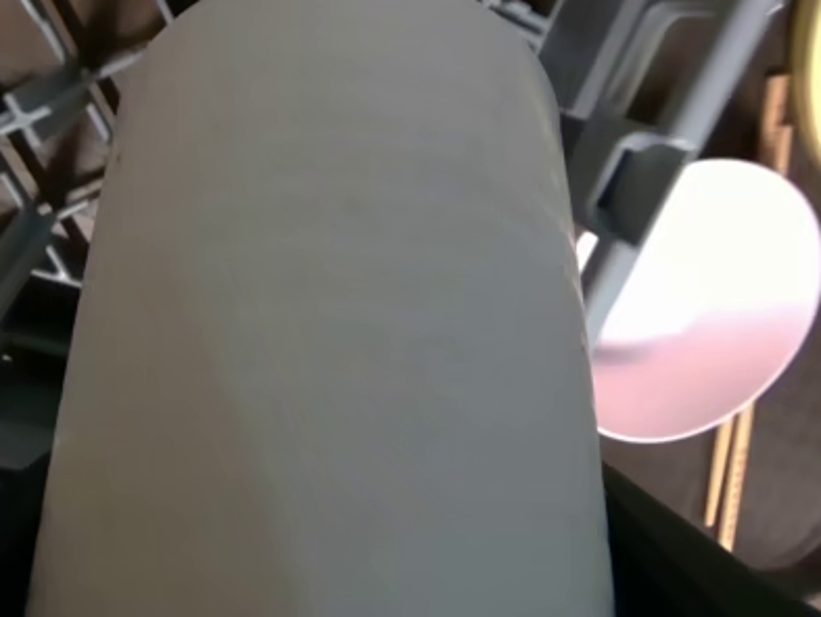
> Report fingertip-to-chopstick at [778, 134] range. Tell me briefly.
12 inches.
